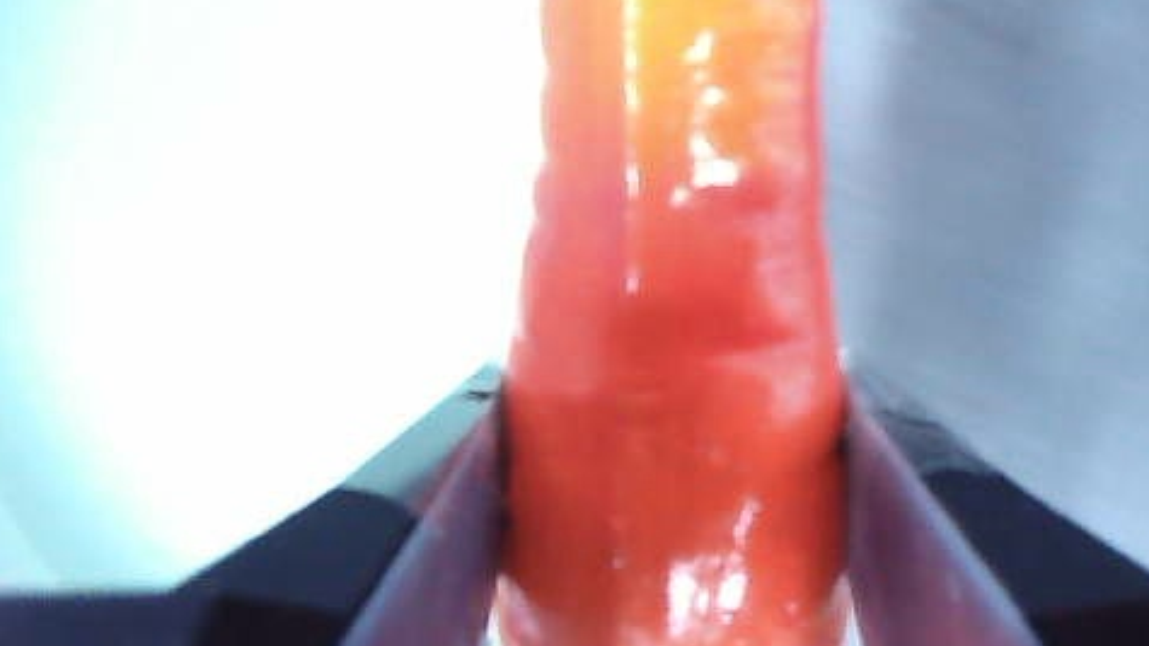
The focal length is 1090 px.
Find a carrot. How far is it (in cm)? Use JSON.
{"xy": [673, 385], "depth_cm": 10.6}
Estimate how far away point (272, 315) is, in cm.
25.0
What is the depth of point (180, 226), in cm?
25.4
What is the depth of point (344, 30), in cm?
24.9
